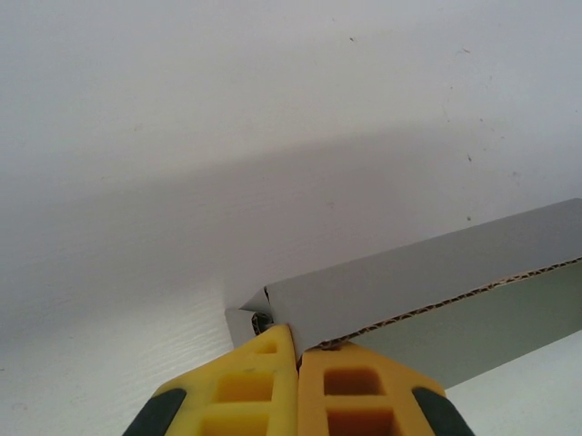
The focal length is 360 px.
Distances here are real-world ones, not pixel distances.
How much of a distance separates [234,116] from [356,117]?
8.4 centimetres

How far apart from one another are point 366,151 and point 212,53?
0.120 metres

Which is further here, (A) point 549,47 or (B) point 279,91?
(A) point 549,47

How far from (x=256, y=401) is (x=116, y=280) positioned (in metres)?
0.148

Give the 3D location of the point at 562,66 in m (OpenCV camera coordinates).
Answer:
(0.236, -0.130, 0.303)

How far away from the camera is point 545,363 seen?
0.233 meters

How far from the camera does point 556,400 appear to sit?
0.232 meters

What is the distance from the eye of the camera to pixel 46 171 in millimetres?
193

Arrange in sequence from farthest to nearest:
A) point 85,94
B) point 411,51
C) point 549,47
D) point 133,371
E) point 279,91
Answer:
1. point 549,47
2. point 411,51
3. point 279,91
4. point 85,94
5. point 133,371

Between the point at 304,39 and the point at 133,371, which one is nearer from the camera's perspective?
the point at 133,371

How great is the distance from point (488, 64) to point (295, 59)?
16.3 cm

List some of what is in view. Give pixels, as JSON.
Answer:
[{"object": "grey wall", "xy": [427, 272]}]

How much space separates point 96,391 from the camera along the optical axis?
0.573 ft

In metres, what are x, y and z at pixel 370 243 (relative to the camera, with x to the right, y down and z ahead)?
(0.053, 0.017, 0.229)

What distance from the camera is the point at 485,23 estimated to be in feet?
0.958

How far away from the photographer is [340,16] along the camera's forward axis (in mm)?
260

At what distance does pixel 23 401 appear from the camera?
0.546 feet

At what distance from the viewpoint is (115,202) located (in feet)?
0.650
